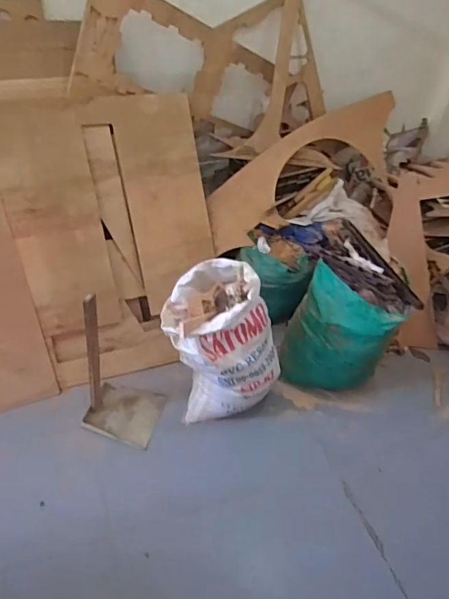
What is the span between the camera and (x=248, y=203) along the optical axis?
87.45 inches

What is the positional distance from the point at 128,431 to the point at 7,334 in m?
0.696

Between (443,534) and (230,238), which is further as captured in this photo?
(230,238)

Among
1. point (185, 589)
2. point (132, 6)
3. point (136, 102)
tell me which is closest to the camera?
point (185, 589)

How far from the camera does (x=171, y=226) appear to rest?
2.081 meters

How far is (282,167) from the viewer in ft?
7.365

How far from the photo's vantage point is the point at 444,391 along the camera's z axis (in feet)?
6.641

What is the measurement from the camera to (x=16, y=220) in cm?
186.8

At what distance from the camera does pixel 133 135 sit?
80.57 inches

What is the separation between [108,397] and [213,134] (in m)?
1.575

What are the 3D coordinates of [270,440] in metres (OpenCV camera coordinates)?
(0.201, 0.650, 1.865)

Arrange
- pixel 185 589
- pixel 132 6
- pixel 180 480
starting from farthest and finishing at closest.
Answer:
pixel 132 6
pixel 180 480
pixel 185 589

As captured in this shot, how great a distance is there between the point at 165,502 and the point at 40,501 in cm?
46.2

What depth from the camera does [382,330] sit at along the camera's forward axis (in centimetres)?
166.1

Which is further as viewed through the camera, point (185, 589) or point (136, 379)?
point (136, 379)

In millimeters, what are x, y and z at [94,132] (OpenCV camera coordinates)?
(-581, -710, 1982)

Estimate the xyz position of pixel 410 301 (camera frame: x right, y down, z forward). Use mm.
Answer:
(694, 25, 1648)

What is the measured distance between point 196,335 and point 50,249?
84.9cm

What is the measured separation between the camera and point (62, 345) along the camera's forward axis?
6.225 ft

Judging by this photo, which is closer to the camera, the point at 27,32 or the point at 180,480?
the point at 180,480

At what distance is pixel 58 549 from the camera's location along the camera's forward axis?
1.349 m

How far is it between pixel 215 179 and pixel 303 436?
1.608 metres

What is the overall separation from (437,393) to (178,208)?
1.517m
